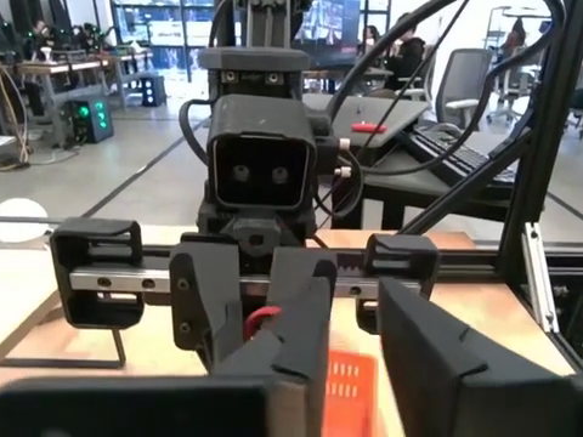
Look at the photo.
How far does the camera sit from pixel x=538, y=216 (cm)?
54.9 cm
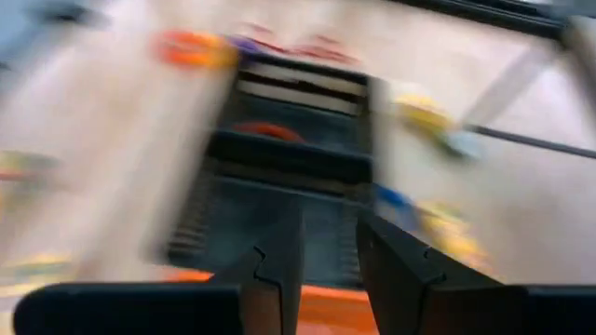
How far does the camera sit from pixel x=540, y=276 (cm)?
27.5 cm
